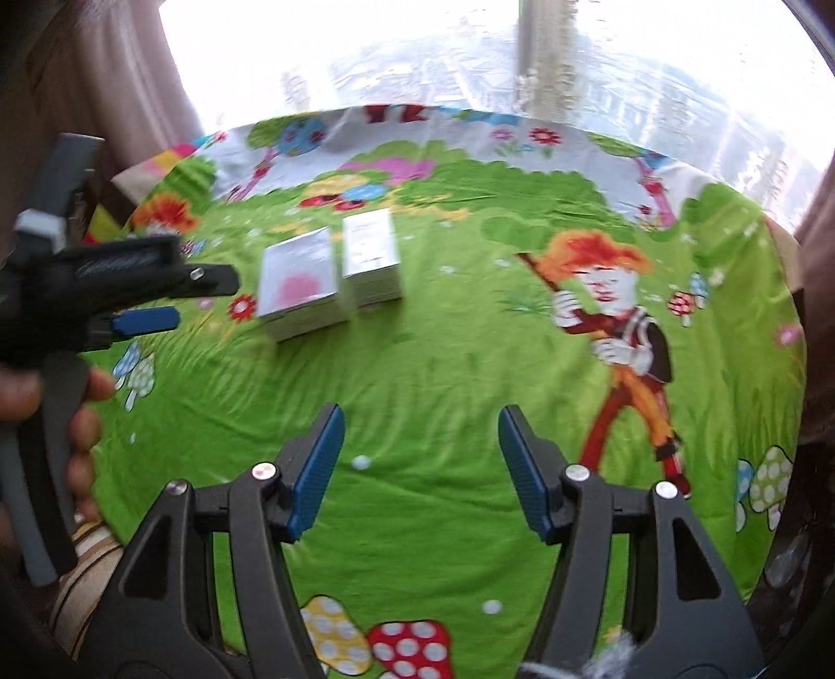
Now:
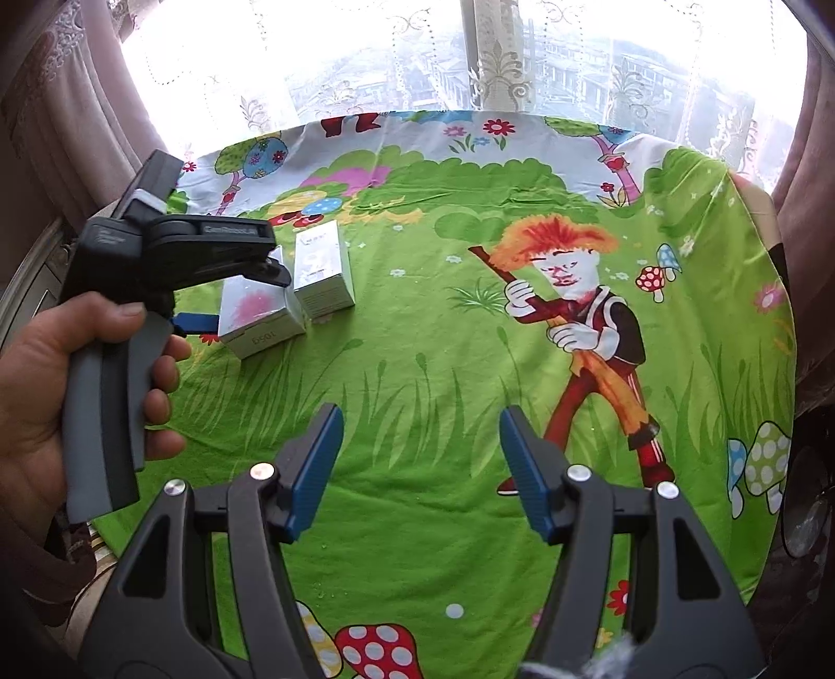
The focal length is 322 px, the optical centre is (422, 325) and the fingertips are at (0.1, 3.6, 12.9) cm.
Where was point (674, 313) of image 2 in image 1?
[699, 339]
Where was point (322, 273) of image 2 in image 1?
[378, 262]
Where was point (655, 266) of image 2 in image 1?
[685, 292]
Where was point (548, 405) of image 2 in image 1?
[590, 414]
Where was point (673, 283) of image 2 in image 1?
[702, 311]
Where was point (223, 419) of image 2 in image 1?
[254, 403]
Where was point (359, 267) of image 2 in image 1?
[408, 260]
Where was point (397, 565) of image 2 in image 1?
[438, 562]
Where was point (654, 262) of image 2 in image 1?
[684, 288]
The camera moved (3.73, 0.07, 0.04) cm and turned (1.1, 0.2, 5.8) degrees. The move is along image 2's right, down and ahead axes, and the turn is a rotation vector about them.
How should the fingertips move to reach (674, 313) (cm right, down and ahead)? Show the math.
In image 1: (699, 339)
Lens distortion: too large to triangulate
Depth by eye ≈ 20.2 cm
Right of the camera ≈ 20.4 cm
Down from the camera ≈ -0.9 cm
Offset = (right, down, depth) - fingertips = (20.4, -0.9, 20.2) - (0.1, 3.6, 12.9) = (20.3, -4.5, 7.3) cm
Between the fingers? no
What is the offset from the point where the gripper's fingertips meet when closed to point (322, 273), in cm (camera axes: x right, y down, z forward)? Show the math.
In image 1: (378, 262)
Lens distortion: small
With the camera's turn undone = (378, 262) rotated by (-1.1, -0.2, -5.8) degrees = (371, 273)
Parallax in x = 371 - 322 = 49 px
Pixels from centre = 371 - 422 = -51 px
Depth = (focal length * move right - pixels from centre * move ahead) / parallax = (322 * 3.73 - (-51) * 0.04) / 49 = (1201.06 - (-2.04)) / 49 = 1203.1 / 49 = 24.6 cm
Right of the camera ≈ -7.9 cm
Down from the camera ≈ -4.1 cm
Offset = (right, down, depth) - fingertips = (-7.9, -4.1, 24.6) - (0.1, 3.6, 12.9) = (-8.0, -7.7, 11.7) cm
Between the fingers? no
